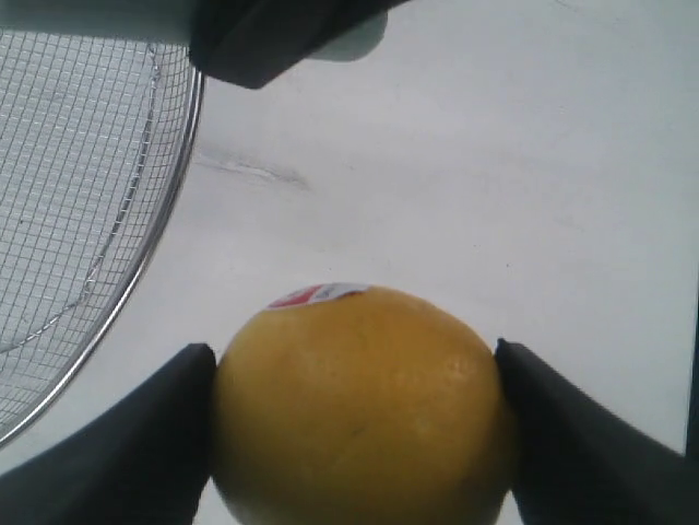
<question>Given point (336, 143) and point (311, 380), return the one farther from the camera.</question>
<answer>point (336, 143)</answer>
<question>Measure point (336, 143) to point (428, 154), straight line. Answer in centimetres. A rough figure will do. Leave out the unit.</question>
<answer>5</answer>
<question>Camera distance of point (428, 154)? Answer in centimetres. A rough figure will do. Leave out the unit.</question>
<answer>30</answer>
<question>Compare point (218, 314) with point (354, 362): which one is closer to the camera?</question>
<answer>point (354, 362)</answer>
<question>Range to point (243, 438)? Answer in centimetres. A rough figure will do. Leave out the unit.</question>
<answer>9</answer>
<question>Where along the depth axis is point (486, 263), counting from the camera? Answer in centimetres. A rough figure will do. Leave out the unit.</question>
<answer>29</answer>
